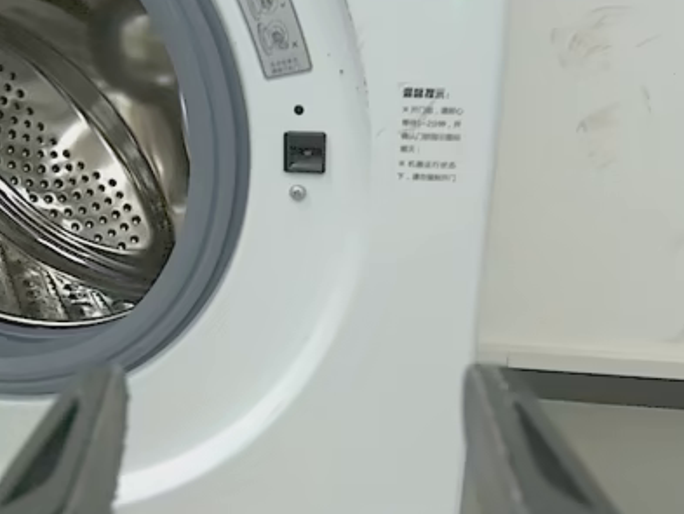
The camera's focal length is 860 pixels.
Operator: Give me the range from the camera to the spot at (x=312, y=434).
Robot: 507 mm
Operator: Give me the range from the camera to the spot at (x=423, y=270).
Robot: 460 mm
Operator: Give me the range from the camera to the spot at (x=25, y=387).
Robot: 538 mm
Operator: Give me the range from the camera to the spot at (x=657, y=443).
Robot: 1064 mm
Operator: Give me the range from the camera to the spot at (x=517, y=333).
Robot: 1119 mm
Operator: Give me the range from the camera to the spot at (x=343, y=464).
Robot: 512 mm
